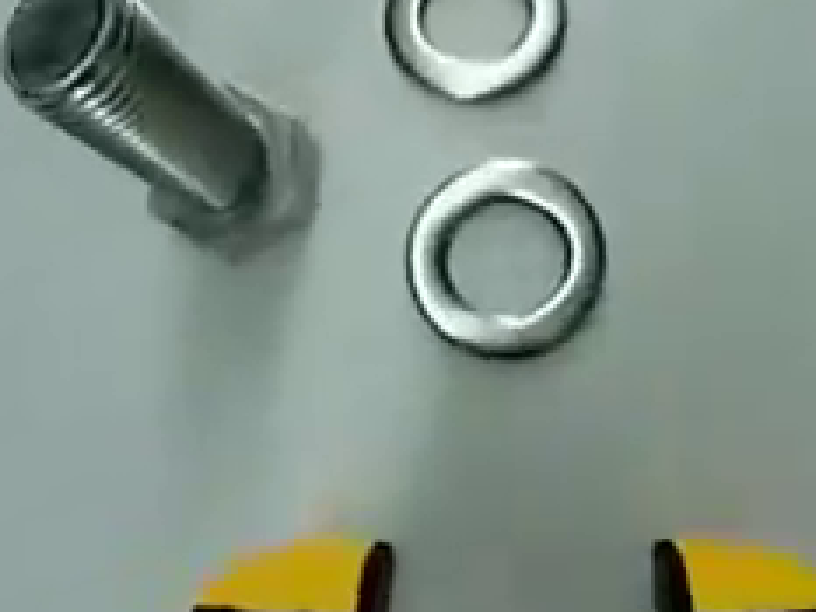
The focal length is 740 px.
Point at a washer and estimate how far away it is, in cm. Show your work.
Pixel: (499, 183)
Opposite edges: (408, 257), (604, 257)
Apparent size = 604 - 408 = 196 px
Real size: about 3.7 cm
Depth = focal length * real size / apparent size = 740 * 3.7 / 196 = 14.0 cm
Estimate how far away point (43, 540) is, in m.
0.13
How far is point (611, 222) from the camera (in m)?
0.14
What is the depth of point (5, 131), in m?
0.15
